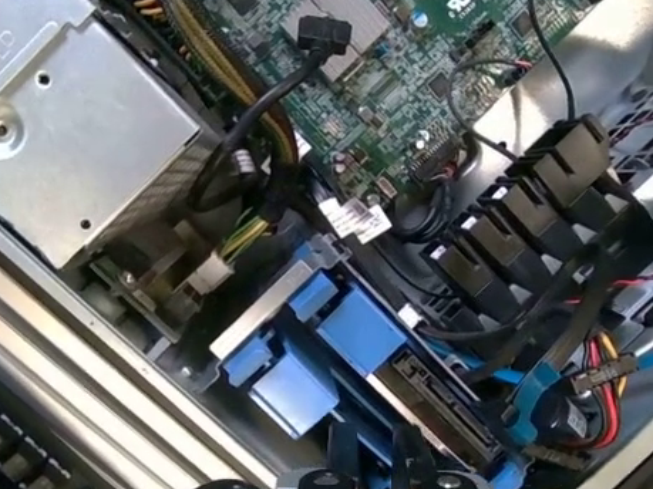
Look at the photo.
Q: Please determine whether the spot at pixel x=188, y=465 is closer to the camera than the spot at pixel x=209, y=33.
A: no
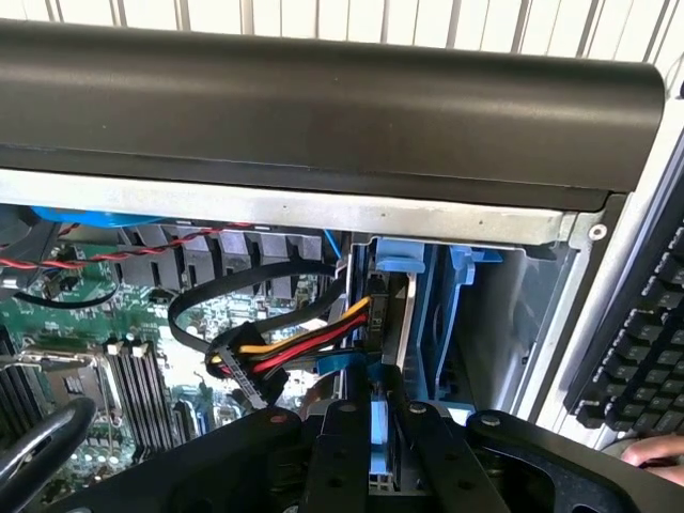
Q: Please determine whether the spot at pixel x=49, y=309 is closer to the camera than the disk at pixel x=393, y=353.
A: no
